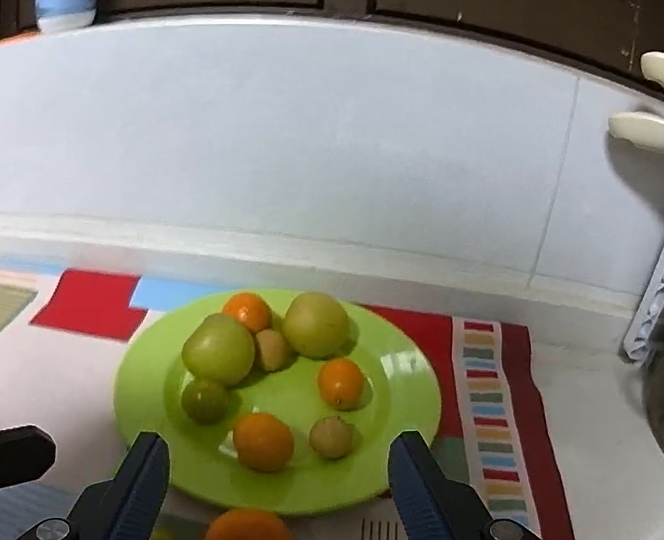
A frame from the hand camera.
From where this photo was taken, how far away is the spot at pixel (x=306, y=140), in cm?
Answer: approximately 37.0 cm
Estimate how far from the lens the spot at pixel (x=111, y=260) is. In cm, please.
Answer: approximately 41.3 cm
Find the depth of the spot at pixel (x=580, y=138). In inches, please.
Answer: approximately 13.6 in
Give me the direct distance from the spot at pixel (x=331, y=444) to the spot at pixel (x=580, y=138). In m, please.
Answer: approximately 0.315 m
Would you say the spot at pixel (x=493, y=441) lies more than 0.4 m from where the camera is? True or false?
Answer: false
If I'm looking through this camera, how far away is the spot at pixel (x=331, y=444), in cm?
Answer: approximately 25.4 cm
